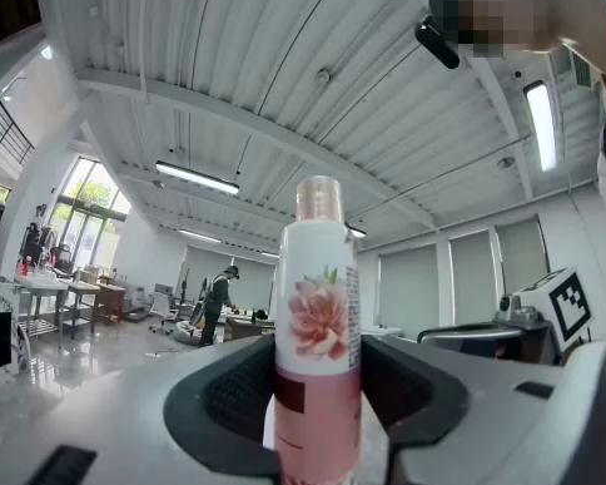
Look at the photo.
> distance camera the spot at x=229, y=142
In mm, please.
The spot at x=229, y=142 lies at roughly 2275 mm from the camera.
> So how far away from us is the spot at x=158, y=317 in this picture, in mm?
Seen from the camera, the spot at x=158, y=317 lies at a depth of 5013 mm.
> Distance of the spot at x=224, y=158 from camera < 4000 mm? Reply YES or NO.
YES
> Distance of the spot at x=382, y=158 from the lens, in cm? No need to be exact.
From the lens, the spot at x=382, y=158 is about 222 cm away.
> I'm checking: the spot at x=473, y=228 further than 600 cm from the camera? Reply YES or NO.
NO
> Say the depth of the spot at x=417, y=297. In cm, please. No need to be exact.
The distance from the camera to the spot at x=417, y=297 is 366 cm.
